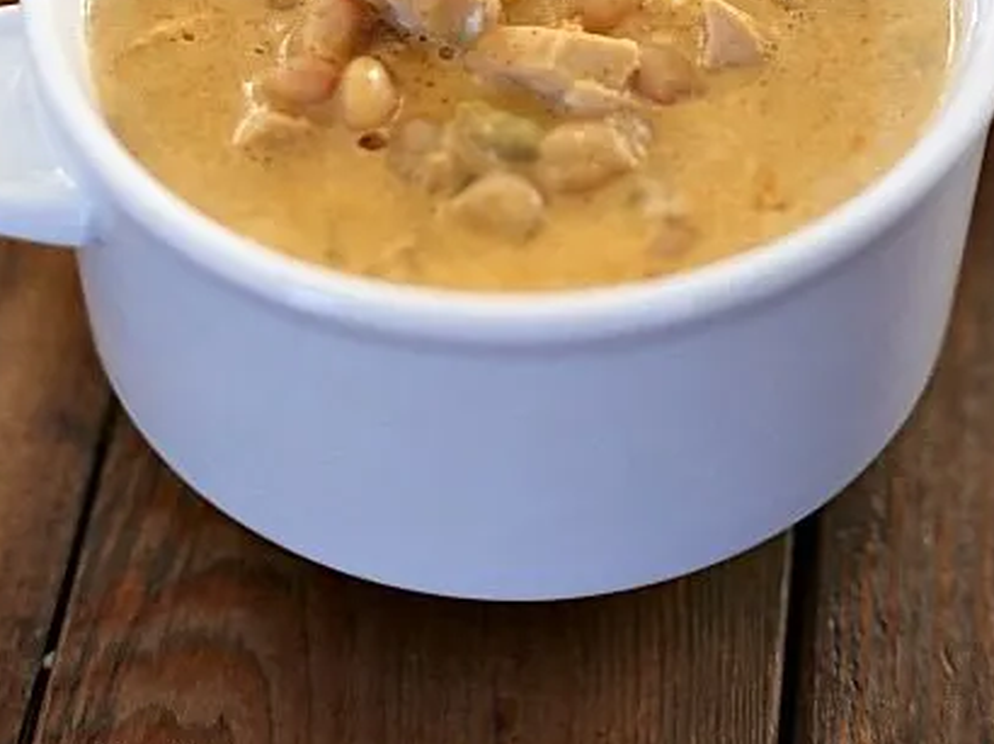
[INFO] physical length of the chunk of chicken located at column 558, row 66: 0.020 m
[INFO] measured depth of the bowl rim located at column 522, row 306: 0.433 m
